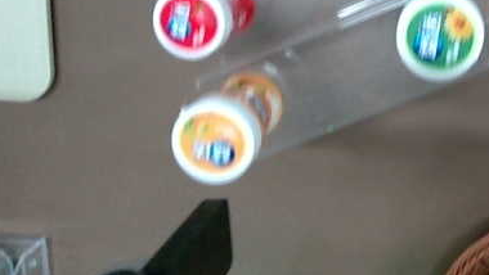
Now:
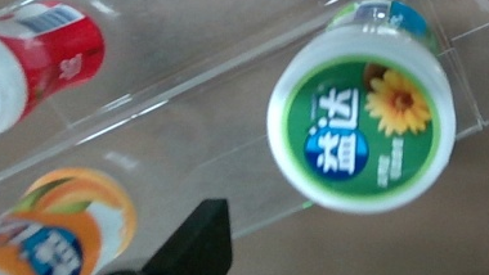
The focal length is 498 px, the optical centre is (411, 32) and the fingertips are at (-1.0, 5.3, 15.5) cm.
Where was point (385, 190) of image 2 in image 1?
[449, 66]
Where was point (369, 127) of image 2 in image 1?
[444, 36]
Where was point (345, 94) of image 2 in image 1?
[434, 20]
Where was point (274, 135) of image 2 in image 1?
[400, 39]
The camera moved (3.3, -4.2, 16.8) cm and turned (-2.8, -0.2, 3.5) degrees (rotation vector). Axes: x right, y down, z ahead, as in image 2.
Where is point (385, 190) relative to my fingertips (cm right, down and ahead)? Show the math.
Match in image 1: (449, 66)
Lens distortion: small
With the camera's turn undone = (449, 66) rotated by (2.8, 0.2, -3.5) degrees = (452, 39)
Disparity in y = 39 - 190 = -151 px
Pixels from centre = 39 - 32 = 7 px
Depth = (focal length * move down - pixels from centre * move ahead) / disparity = (498 * (-4.2) - 7 * 16.8) / (-151) = (-2091.6 - 117.6) / (-151) = -2209.2 / (-151) = 14.6 cm
Right of the camera = (x - centre x) * depth / focal length = (385 - 411) * 14.6 / 498 = -0.8 cm
Down from the camera = (y - centre y) * depth / focal length = (190 - 32) * 14.6 / 498 = 4.6 cm
From the fingertips = (right, down, depth) - fingertips = (-0.8, 4.6, 14.6) - (-1.0, 5.3, 15.5) = (0.2, -0.7, -0.9) cm
Between the fingers? yes
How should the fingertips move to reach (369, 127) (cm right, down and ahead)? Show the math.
Match in image 1: (444, 36)
Lens distortion: small
With the camera's turn undone = (444, 36) rotated by (2.8, 0.2, -3.5) degrees = (445, 10)
Disparity in y = 10 - 127 = -117 px
Pixels from centre = 10 - 32 = -22 px
Depth = (focal length * move down - pixels from centre * move ahead) / disparity = (498 * (-4.2) - (-22) * 16.8) / (-117) = (-2091.6 - (-369.6)) / (-117) = -1722 / (-117) = 14.7 cm
Right of the camera = (x - centre x) * depth / focal length = (369 - 411) * 14.7 / 498 = -1.2 cm
Down from the camera = (y - centre y) * depth / focal length = (127 - 32) * 14.7 / 498 = 2.8 cm
From the fingertips = (right, down, depth) - fingertips = (-1.2, 2.8, 14.7) - (-1.0, 5.3, 15.5) = (-0.2, -2.5, -0.8) cm
Between the fingers? no
